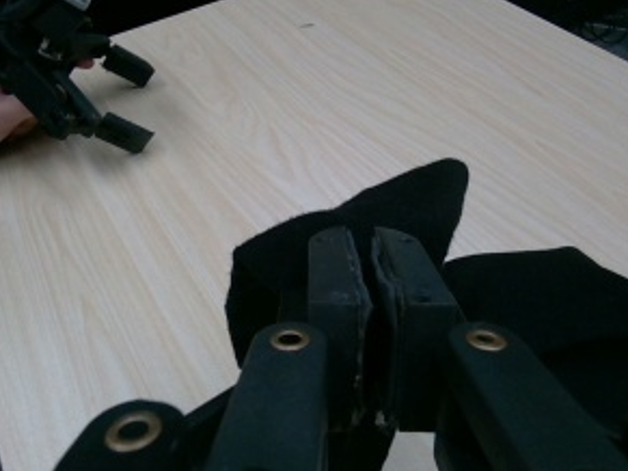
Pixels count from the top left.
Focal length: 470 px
Prompt: What's the depth of point <484, 225> in this frame?
Response: 0.336 m

Prompt: Which object, the cloth at <575, 312> or point <322, 72>, has more distance to the camera?
Response: Point <322, 72>

Prompt: Point <365, 111> farther than point <482, 318> by?
Response: 0.129 m

Prompt: Need to know the nearer one: point <31, 318> or point <104, 44>.
Response: Point <31, 318>

Prompt: what is distance between point <339, 299> and point <322, 72>
Response: 0.414 m

Prompt: i need the depth for point <339, 299>
Response: 0.079 m

